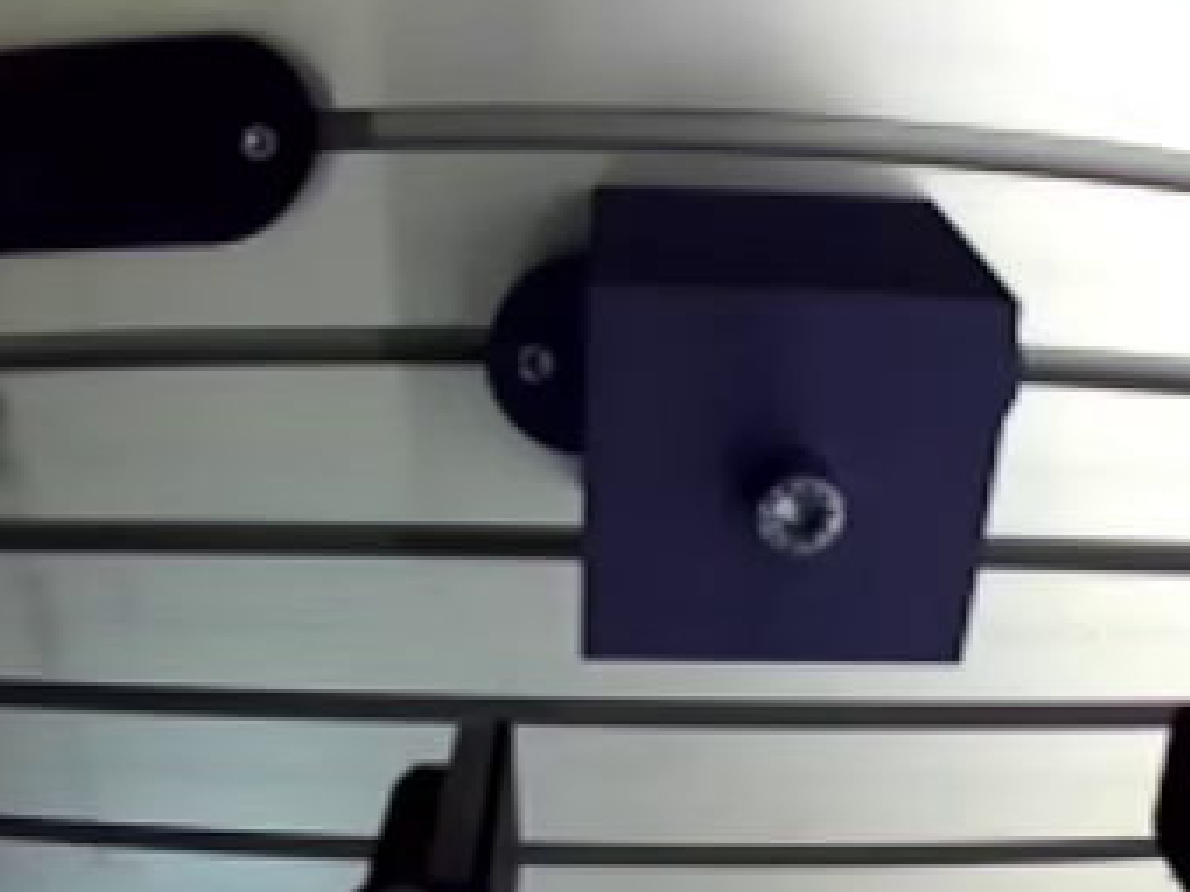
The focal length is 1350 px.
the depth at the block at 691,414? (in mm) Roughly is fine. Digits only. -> 229
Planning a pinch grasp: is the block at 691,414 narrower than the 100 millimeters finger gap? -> Yes.
